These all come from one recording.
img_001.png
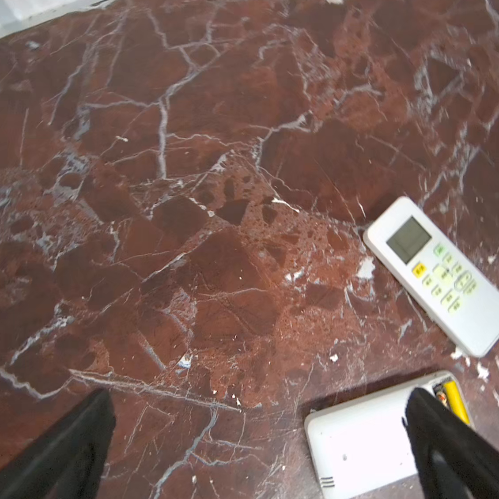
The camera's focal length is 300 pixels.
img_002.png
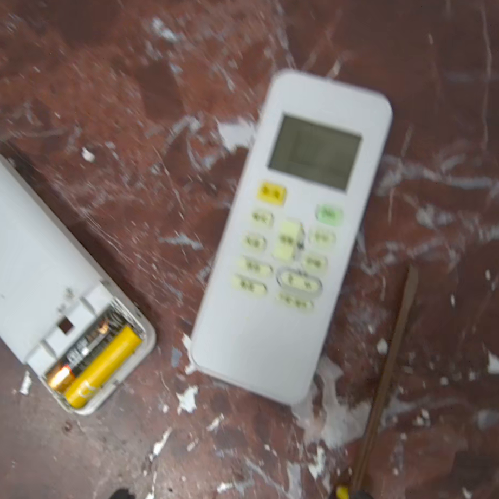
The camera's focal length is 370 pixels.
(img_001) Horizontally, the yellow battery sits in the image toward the right.
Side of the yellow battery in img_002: left.
